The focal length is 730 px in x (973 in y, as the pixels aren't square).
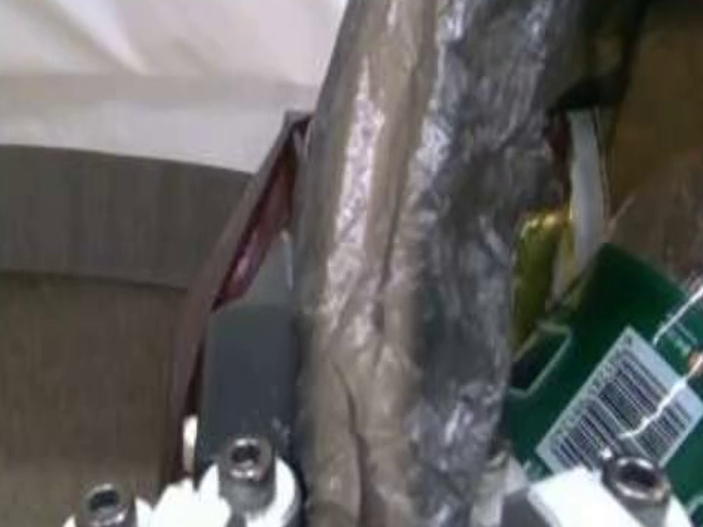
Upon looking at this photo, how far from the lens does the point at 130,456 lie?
0.496 metres

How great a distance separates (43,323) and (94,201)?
87mm

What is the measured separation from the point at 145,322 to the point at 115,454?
3.75 inches

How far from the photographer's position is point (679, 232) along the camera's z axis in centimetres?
17.3

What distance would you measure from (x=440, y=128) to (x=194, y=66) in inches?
6.47

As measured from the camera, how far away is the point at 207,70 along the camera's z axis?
0.250 metres

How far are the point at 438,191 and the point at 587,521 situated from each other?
0.121ft

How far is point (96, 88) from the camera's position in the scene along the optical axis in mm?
252

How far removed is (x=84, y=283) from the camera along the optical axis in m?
0.570

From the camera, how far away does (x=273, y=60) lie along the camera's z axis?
248 millimetres

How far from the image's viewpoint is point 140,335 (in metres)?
0.554

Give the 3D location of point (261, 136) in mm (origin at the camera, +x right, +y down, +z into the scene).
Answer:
(-35, -37, 275)

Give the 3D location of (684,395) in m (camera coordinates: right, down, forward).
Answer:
(0.069, 0.021, 0.162)

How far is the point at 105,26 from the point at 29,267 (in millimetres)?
364

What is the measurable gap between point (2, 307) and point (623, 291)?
0.501 metres

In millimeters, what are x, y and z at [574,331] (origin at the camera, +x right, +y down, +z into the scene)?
(50, 12, 175)

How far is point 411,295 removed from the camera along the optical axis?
0.100 meters

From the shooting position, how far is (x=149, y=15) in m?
0.237
